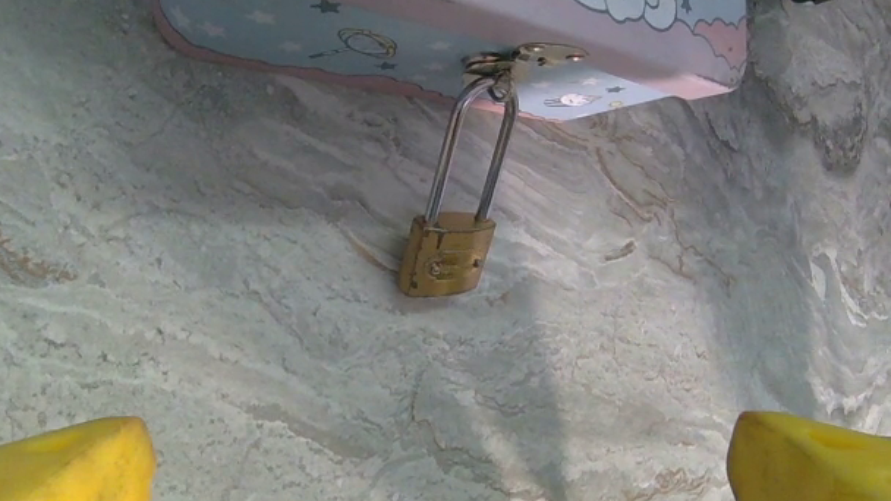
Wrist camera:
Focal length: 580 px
* **the brass padlock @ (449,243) along-axis offset from the gripper tips:** 95 millimetres
* **TCP lateral offset to the brass padlock:** right: 4 millimetres
* **end effector move to the silver shackle (L/R, U/D, F/B):** right: 18 millimetres, up: 38 millimetres and forward: 99 millimetres
